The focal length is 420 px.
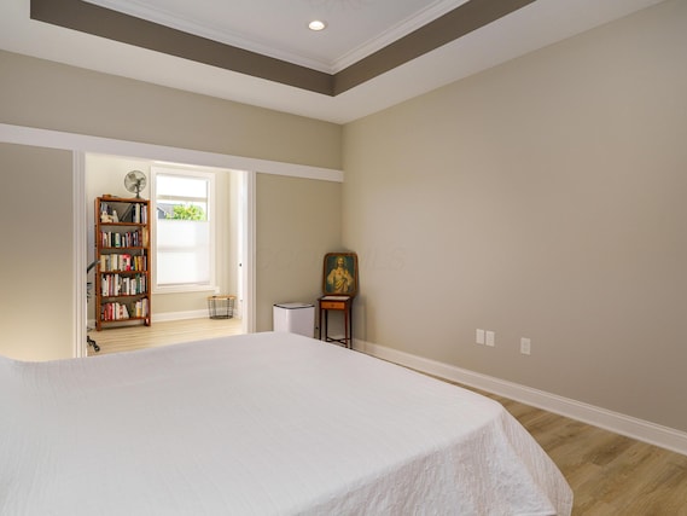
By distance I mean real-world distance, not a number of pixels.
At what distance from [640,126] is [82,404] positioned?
320cm

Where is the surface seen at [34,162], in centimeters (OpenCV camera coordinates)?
(-232, -71, 307)

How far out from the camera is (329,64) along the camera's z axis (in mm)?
3818

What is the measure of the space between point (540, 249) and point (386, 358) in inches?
75.4

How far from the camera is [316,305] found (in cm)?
471

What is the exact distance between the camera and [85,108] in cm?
327

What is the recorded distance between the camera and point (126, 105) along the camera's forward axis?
346cm

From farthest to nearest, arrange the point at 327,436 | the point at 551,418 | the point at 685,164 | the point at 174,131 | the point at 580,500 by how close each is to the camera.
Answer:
1. the point at 174,131
2. the point at 551,418
3. the point at 685,164
4. the point at 580,500
5. the point at 327,436

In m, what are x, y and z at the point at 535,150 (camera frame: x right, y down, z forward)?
(1.39, -0.78, 3.10)

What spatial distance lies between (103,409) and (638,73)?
3.28 metres

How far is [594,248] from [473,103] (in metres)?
1.50

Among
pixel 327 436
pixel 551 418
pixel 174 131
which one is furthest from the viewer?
pixel 174 131

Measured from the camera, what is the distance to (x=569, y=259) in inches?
116

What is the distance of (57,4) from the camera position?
2.61m

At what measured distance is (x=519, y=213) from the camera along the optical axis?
3.21 m

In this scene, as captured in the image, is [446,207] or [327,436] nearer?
[327,436]

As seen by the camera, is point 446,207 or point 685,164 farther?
point 446,207

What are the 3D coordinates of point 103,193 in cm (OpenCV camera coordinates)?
(-335, -89, 573)

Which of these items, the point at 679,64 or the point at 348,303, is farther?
the point at 348,303

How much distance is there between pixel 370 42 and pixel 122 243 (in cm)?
431

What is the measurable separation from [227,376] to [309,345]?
62cm

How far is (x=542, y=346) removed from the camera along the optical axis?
3096mm

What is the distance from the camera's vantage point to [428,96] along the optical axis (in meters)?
3.88
